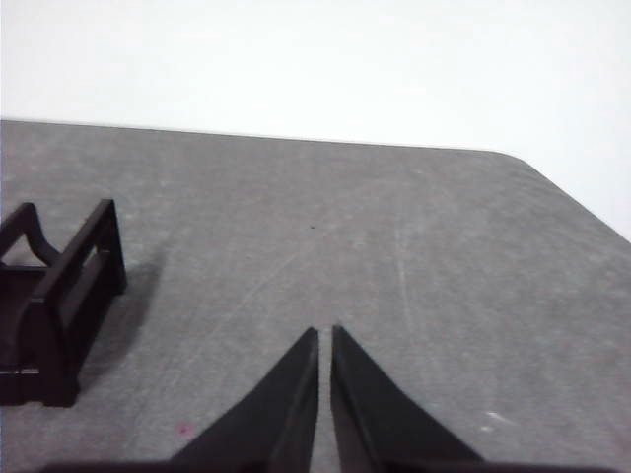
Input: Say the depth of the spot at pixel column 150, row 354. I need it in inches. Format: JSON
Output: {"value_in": 12.0}
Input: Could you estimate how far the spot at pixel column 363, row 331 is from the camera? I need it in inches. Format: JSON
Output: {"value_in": 13.6}
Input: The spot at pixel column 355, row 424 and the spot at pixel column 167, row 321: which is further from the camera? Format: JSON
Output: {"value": "spot at pixel column 167, row 321"}
